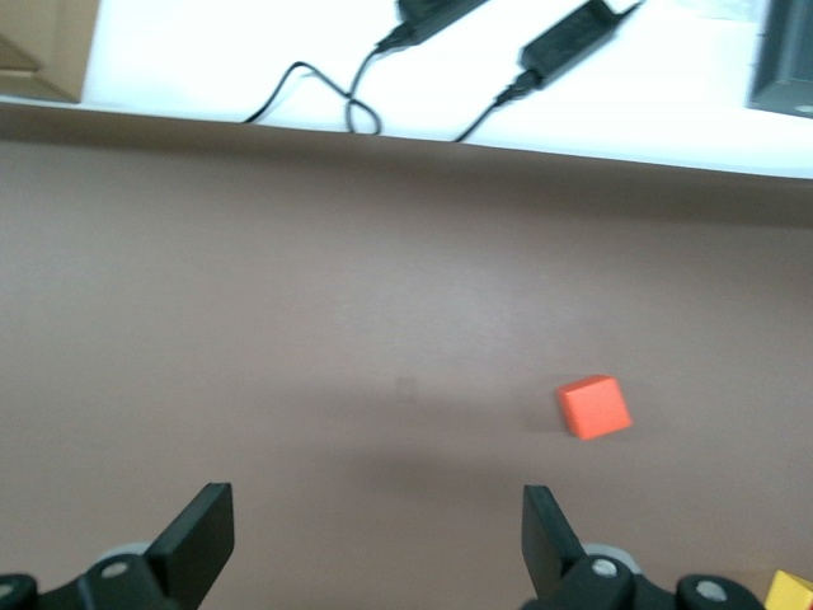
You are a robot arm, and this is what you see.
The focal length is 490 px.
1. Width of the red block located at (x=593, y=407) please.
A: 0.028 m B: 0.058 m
B
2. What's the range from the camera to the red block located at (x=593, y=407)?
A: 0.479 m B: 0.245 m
A
